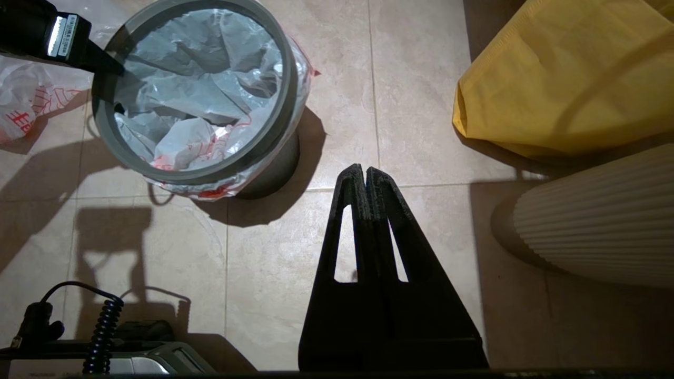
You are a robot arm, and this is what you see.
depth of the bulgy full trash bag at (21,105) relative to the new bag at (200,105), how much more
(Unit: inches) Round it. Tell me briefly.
4 in farther.

